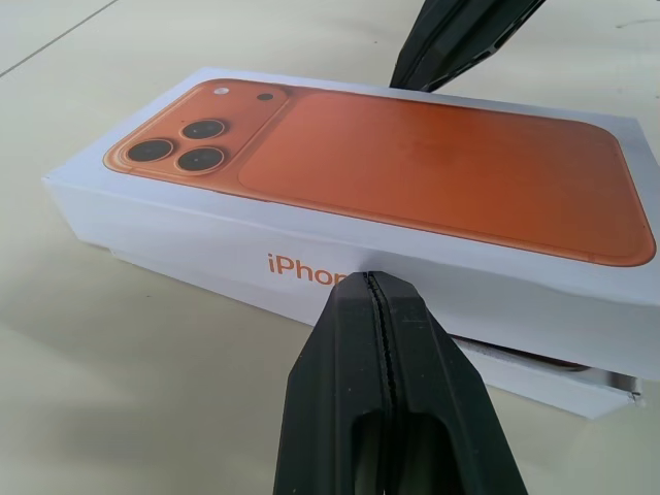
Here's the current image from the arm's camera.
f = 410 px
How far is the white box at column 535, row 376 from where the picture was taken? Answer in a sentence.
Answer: The white box at column 535, row 376 is at a depth of 0.108 m.
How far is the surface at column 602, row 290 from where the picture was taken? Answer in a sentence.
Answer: The surface at column 602, row 290 is at a depth of 0.086 m.
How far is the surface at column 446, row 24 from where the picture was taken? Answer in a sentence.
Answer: The surface at column 446, row 24 is at a depth of 0.141 m.
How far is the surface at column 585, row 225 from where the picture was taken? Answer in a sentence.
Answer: The surface at column 585, row 225 is at a depth of 0.101 m.
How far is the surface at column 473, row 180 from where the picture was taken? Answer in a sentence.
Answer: The surface at column 473, row 180 is at a depth of 0.112 m.
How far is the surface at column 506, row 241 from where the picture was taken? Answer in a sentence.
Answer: The surface at column 506, row 241 is at a depth of 0.096 m.
